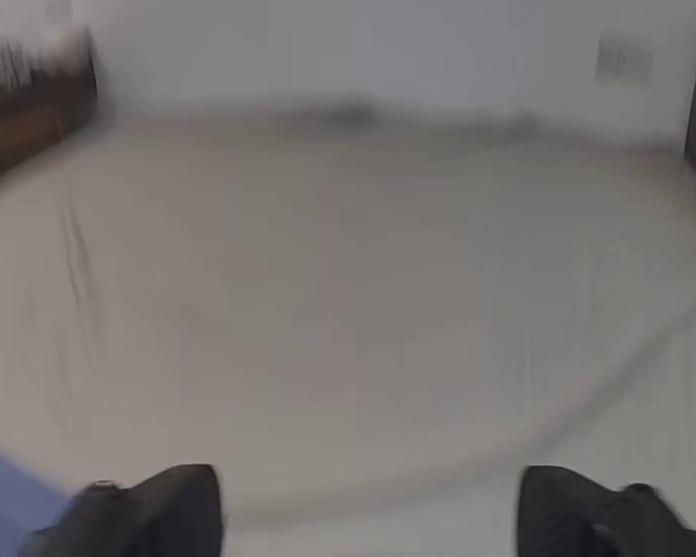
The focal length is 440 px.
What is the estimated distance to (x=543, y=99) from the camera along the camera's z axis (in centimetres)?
122.3

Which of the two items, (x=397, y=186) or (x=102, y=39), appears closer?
(x=397, y=186)

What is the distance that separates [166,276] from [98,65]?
155.4 centimetres

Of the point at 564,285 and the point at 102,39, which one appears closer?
the point at 564,285

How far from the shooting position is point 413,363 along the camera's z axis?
470mm

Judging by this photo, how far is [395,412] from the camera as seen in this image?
1.363 ft

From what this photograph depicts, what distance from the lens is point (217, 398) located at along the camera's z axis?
433mm

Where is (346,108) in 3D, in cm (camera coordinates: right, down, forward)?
(-1.0, -57.1, 142.5)

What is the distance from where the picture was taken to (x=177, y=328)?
1.730ft

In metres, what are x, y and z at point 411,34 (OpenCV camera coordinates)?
(0.191, -0.757, 1.236)

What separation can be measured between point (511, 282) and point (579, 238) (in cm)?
21.0

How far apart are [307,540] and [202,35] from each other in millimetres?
1622

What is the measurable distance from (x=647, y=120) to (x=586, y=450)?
1254 millimetres

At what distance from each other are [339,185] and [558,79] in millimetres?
832

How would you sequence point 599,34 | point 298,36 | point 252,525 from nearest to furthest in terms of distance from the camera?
point 252,525 < point 599,34 < point 298,36

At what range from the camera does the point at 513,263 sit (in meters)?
0.634

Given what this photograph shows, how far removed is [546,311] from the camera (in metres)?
0.534

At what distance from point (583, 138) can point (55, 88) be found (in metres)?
1.953

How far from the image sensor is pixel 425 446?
0.379 m

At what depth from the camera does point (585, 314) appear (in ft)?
1.721

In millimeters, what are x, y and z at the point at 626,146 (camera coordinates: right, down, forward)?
(886, -426, 1204)

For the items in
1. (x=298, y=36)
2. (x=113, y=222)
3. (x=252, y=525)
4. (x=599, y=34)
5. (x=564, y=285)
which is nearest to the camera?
(x=252, y=525)
